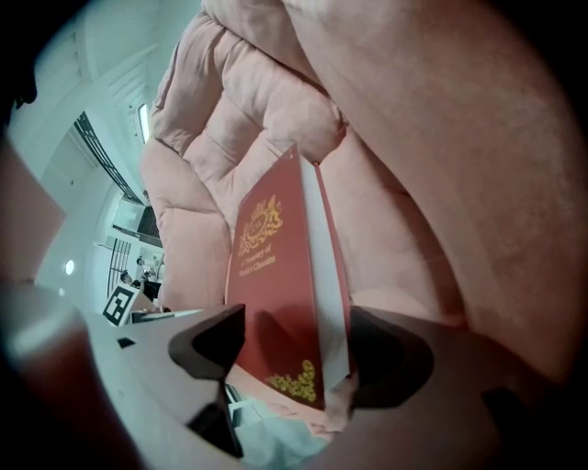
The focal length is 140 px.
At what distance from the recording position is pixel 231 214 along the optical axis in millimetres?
311

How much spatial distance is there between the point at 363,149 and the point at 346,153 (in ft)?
0.074

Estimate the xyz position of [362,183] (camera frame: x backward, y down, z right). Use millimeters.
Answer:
(-105, -46, 57)

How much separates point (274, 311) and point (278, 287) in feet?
0.061

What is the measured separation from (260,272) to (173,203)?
363 millimetres

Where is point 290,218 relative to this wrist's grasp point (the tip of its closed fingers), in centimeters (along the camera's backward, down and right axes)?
(-0.2, -6.8, 0.4)

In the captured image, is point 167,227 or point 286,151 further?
point 167,227

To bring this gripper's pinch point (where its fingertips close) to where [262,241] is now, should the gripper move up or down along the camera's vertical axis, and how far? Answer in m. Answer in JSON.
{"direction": "up", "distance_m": 0.049}

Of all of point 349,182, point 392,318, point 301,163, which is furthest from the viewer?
point 301,163

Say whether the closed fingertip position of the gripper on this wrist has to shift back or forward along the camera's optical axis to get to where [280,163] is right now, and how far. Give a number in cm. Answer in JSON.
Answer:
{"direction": "forward", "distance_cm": 5.6}

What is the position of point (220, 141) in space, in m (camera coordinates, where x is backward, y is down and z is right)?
(-0.243, -0.207, -0.162)

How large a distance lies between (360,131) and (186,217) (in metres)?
0.389

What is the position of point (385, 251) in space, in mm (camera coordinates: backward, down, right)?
(-88, 10, 64)

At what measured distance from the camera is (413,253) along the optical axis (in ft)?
0.224

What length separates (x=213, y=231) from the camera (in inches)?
12.34

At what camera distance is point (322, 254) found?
0.316ft

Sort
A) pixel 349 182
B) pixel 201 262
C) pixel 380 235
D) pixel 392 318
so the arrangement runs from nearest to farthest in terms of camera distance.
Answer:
pixel 392 318 < pixel 380 235 < pixel 349 182 < pixel 201 262

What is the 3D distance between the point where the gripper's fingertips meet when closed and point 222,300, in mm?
233

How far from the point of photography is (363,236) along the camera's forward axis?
0.351 ft

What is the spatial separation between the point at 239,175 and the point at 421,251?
1.061 ft

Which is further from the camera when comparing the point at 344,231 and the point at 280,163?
the point at 280,163

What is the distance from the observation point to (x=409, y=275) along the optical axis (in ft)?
0.236

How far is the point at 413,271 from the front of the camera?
0.225 feet

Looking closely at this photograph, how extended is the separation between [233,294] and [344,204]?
0.144m

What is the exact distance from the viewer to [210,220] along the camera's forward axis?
0.322 m

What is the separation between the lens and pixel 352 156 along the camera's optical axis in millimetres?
117
